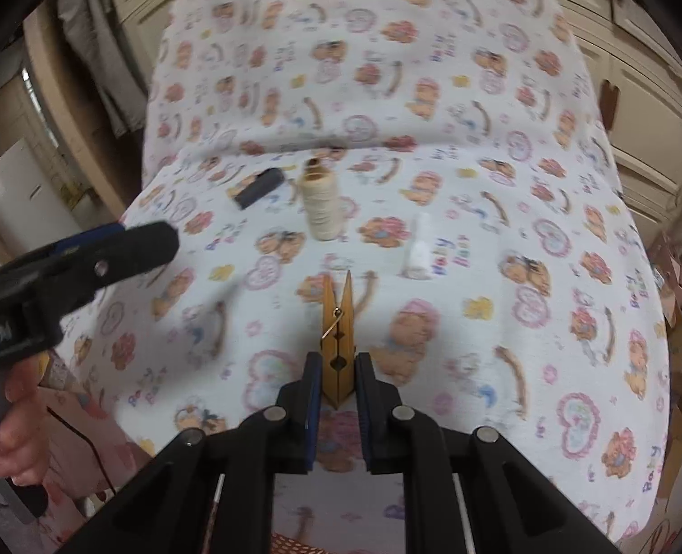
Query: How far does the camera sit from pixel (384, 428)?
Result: approx. 7.2 cm
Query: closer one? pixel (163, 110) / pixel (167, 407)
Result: pixel (167, 407)
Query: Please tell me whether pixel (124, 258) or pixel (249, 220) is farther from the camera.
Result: pixel (249, 220)
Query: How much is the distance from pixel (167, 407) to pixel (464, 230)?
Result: approx. 21.9 cm
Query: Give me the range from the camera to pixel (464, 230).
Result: approx. 17.3 cm
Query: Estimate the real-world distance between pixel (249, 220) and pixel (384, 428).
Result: approx. 18.9 cm
